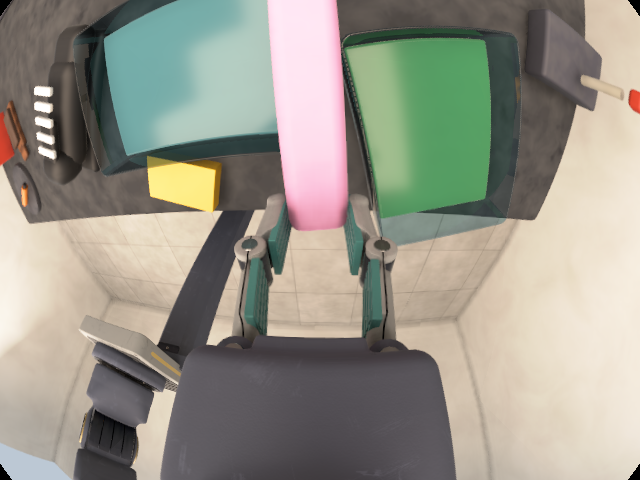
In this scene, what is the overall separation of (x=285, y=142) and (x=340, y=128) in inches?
1.11

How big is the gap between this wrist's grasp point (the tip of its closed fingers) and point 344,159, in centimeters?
4.0

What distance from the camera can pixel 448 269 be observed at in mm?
1538

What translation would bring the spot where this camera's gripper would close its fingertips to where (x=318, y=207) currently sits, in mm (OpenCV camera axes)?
(1, -8, -10)

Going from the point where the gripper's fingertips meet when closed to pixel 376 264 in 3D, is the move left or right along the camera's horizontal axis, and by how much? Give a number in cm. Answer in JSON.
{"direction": "right", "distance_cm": 2.5}

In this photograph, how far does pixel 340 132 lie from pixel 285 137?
2.7cm

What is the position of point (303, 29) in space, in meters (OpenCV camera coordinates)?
(-0.008, -0.099, 0.079)

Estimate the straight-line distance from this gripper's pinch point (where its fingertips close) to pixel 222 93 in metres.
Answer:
0.22

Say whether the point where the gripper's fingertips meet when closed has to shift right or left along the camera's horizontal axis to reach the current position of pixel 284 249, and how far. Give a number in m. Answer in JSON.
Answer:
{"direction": "left", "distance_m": 0.018}

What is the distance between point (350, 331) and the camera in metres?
2.00

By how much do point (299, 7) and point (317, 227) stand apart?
12.0 cm

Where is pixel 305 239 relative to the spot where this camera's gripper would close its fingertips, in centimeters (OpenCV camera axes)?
(-8.4, 0.6, 124.3)

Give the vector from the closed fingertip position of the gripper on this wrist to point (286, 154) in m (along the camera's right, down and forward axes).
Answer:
(-0.015, -0.034, -0.024)

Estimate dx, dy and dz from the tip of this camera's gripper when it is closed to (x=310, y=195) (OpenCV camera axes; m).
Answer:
(-0.003, -0.014, -0.013)

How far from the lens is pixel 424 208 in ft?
1.08

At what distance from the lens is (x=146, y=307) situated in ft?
6.80

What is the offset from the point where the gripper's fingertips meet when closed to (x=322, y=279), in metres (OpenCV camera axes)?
(0.019, 0.283, 1.477)

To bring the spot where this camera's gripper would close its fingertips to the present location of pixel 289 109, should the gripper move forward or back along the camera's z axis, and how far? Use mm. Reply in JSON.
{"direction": "back", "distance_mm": 36}

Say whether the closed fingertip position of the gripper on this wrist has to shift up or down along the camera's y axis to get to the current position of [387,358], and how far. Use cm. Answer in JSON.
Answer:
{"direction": "down", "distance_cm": 3.9}

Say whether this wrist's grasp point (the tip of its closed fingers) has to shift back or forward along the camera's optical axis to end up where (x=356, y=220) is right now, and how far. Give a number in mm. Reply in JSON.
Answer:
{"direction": "back", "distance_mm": 18}
